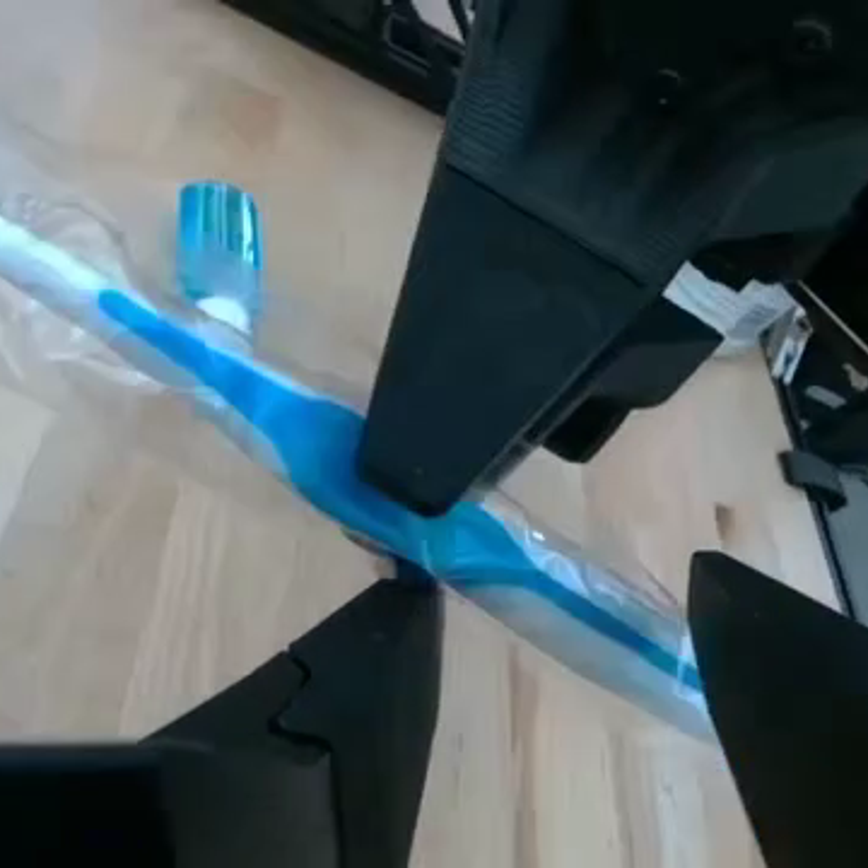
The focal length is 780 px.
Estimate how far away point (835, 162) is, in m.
0.10
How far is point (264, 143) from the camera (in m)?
0.41
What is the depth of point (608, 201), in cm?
9.0
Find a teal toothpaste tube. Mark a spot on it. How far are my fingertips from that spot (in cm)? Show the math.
Where the fingertips would meet: at (563, 578), depth: about 11.0 cm
Teal toothpaste tube: at (215, 242), depth: about 33.2 cm
Ahead = object depth - fingertip depth = 33.2 - 11.0 = 22.2 cm
Right of the fingertips: about -12.8 cm
Down from the fingertips: about -10.4 cm
Distance = sqrt(ahead^2 + right^2 + down^2) = sqrt(22.2^2 + (-12.8)^2 + (-10.4)^2) = 27.7 cm
